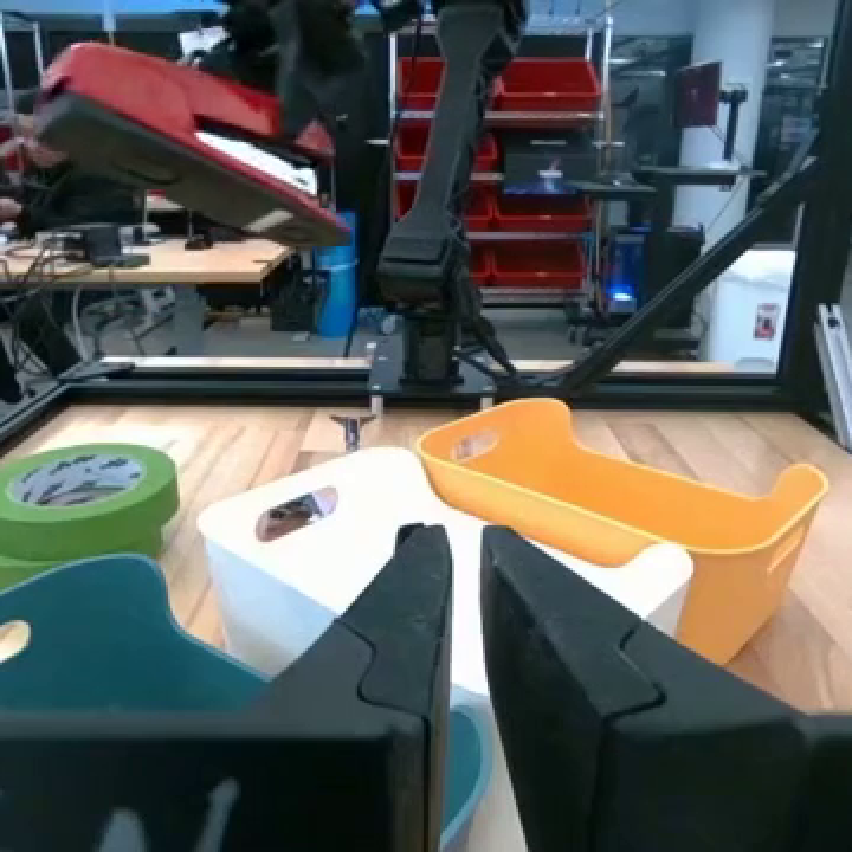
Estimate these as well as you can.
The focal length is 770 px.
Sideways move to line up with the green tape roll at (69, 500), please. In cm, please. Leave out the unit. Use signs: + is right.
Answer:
-20.7
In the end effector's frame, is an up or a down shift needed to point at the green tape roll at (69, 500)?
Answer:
down
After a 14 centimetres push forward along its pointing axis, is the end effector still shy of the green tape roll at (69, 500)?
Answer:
Yes.
